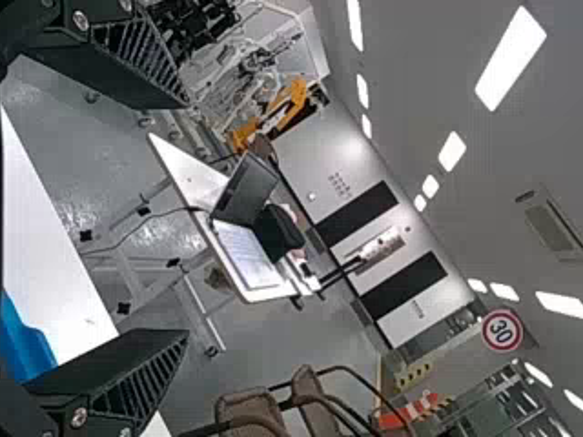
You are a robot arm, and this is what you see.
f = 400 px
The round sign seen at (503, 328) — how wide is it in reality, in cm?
~44 cm.
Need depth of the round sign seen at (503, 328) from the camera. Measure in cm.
~448 cm.
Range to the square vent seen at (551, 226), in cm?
~392 cm.
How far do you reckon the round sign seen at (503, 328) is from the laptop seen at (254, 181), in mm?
~4094 mm.
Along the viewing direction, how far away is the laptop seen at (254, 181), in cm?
~131 cm.
